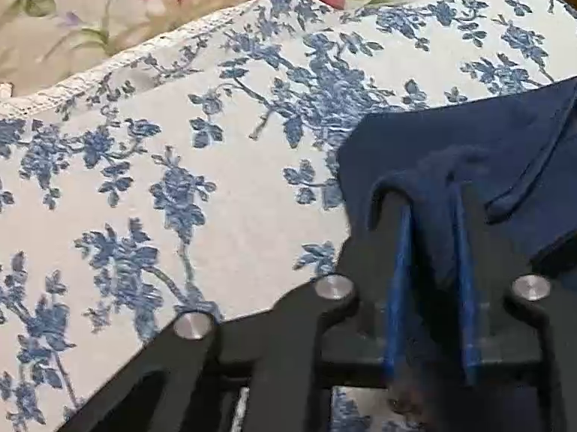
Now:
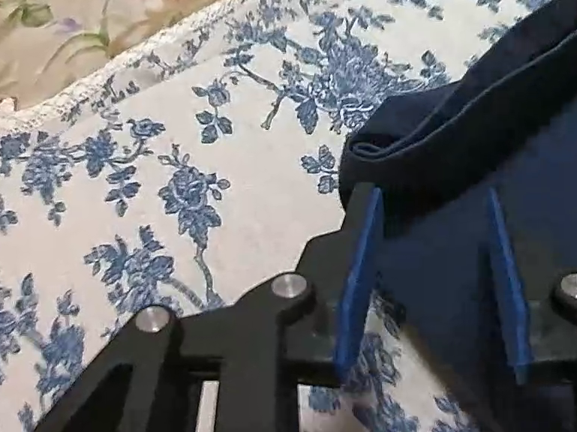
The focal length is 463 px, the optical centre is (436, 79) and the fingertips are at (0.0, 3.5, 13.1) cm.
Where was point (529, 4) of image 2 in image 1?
[512, 41]
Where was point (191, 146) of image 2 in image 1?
[183, 149]
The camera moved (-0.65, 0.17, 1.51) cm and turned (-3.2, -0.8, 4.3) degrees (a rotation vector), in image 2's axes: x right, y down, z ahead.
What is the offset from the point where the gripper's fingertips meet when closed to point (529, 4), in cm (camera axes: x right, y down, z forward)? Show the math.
Match in image 1: (512, 41)
Lens distortion: too large to triangulate
Depth by eye: about 29.2 cm
Right of the camera: about 6.0 cm
Down from the camera: about -4.9 cm
Offset = (right, down, depth) - fingertips = (6.0, -4.9, 29.2) - (0.0, 3.5, 13.1) = (6.0, -8.4, 16.1) cm
Would closing now pinch that exact spot? no
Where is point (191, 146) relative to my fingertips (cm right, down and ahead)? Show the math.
Match in image 1: (183, 149)
Lens distortion: too large to triangulate
Depth by eye: about 17.8 cm
Right of the camera: about -10.6 cm
Down from the camera: about 2.9 cm
Offset = (right, down, depth) - fingertips = (-10.6, 2.9, 17.8) - (0.0, 3.5, 13.1) = (-10.6, -0.6, 4.7) cm
Would closing now pinch that exact spot? no
